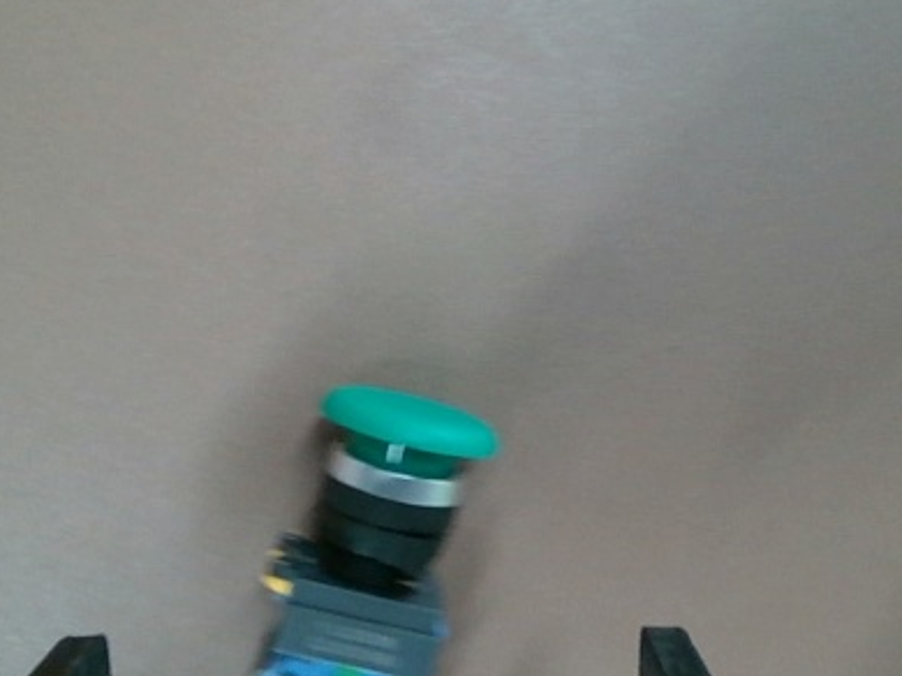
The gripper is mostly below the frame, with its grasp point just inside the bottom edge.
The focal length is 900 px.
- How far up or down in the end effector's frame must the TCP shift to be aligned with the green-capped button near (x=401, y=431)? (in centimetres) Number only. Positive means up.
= 3.7
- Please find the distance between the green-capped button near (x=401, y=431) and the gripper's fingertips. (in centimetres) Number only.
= 4.2
